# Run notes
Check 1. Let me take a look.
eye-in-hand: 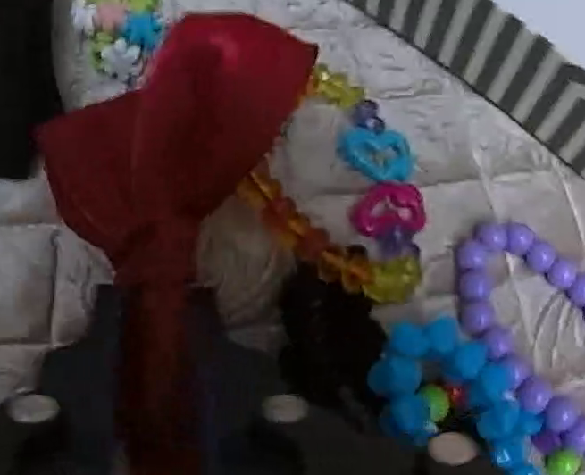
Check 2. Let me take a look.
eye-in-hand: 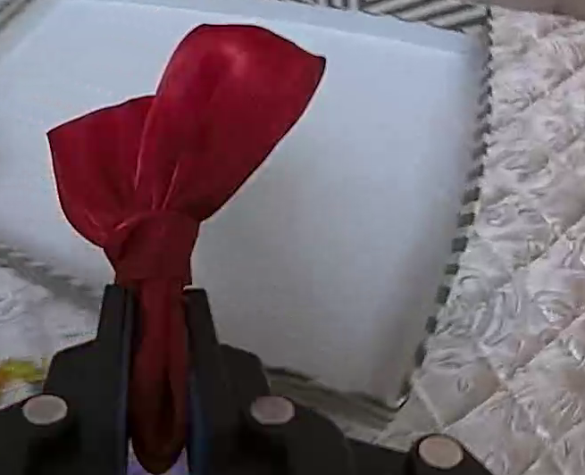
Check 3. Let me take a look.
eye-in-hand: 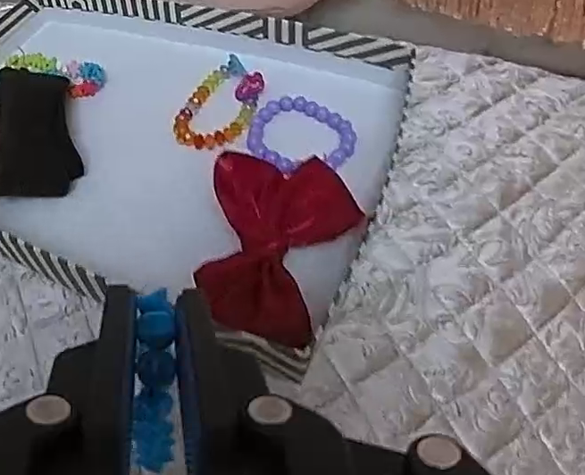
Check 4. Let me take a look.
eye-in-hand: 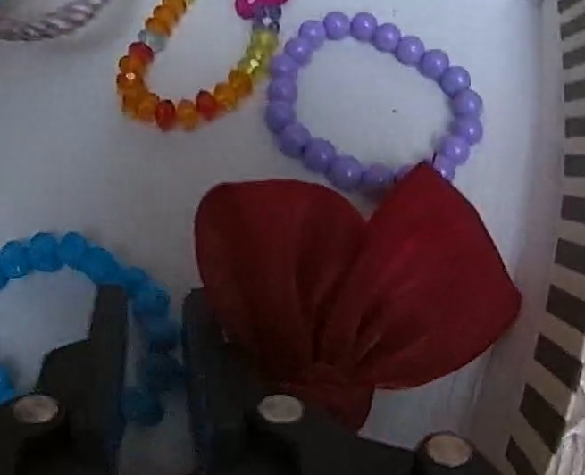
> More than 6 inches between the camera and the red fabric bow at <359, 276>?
no
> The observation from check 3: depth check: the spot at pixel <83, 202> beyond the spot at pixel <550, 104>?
no
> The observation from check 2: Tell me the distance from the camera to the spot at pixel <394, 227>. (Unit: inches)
about 9.7 inches
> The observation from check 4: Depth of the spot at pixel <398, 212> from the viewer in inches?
about 5.0 inches
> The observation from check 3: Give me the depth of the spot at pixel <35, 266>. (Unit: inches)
about 10.5 inches
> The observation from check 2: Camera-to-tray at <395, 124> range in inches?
about 11.1 inches
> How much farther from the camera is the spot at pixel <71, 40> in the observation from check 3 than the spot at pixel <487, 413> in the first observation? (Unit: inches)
11.3 inches
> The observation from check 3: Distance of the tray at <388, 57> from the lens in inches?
about 14.0 inches
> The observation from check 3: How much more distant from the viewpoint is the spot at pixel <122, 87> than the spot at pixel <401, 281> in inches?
about 3.4 inches
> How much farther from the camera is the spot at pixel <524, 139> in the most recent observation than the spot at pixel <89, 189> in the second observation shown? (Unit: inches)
0.9 inches
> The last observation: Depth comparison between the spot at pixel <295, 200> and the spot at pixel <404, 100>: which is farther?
the spot at pixel <404, 100>
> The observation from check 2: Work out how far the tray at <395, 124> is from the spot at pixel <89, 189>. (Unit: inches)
about 7.3 inches
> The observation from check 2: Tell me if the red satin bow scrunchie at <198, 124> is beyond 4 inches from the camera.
yes
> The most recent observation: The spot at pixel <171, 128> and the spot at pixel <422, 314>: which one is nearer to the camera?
the spot at pixel <422, 314>
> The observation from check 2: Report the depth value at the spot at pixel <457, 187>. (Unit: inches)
about 9.9 inches
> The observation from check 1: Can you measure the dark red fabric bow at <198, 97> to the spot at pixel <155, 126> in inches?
about 0.5 inches
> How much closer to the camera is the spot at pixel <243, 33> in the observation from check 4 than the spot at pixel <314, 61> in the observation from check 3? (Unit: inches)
7.8 inches
